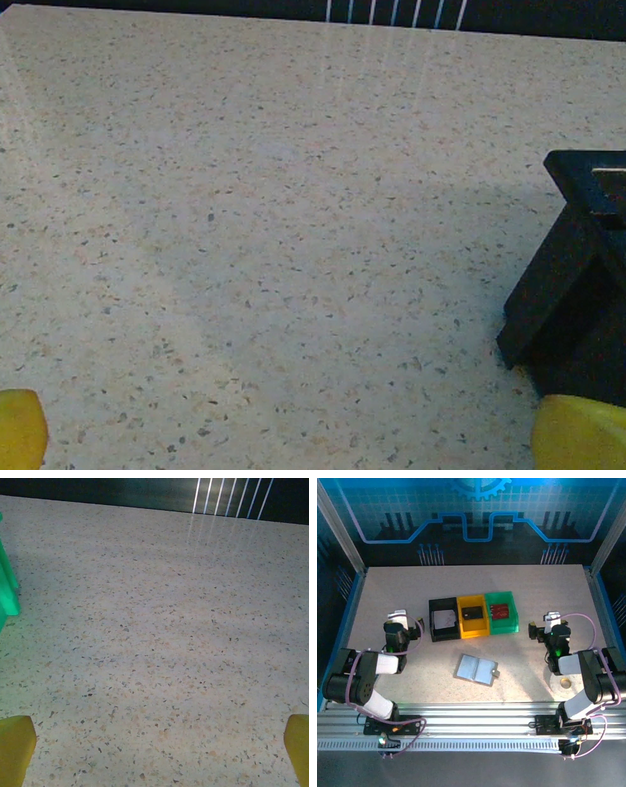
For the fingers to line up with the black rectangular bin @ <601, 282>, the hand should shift 10 cm right.
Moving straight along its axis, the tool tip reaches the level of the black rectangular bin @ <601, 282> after 6 cm.
